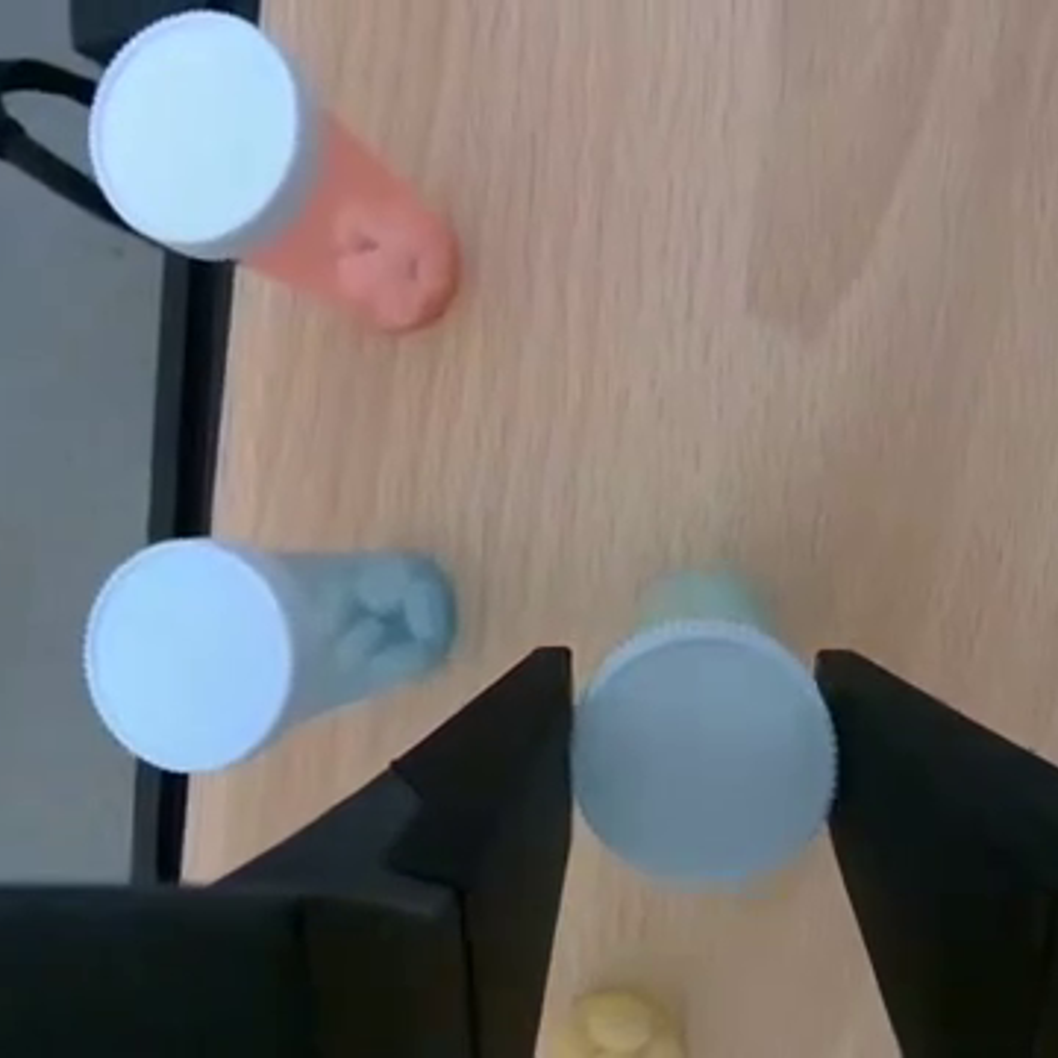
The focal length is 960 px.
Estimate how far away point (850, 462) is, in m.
0.155
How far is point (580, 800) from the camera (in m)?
0.098
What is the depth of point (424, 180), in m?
0.167
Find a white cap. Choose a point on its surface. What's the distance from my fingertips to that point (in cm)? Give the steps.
Where the fingertips would meet: pixel (701, 705), depth ≈ 11.0 cm
White cap: pixel (204, 116), depth ≈ 10.7 cm
Forward = object depth - fingertip depth = 10.7 - 11.0 = -0.3 cm
Right of the fingertips ≈ -5.6 cm
Down from the fingertips ≈ -6.7 cm
Straight-line distance = √(forward² + right² + down²) = √((-0.3)² + (-5.6)² + (-6.7)²) = 8.7 cm
